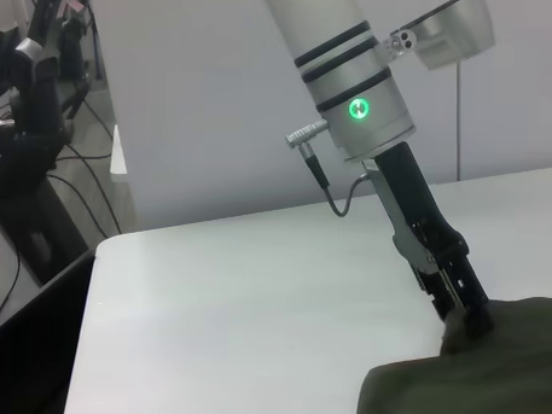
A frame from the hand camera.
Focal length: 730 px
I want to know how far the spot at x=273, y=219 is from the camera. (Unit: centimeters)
I'd say 85.7 centimeters.

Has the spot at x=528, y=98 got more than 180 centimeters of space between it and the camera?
no

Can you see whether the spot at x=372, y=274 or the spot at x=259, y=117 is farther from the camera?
The spot at x=259, y=117 is more distant.

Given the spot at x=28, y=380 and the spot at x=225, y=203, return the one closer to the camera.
It looks like the spot at x=28, y=380 is nearer.

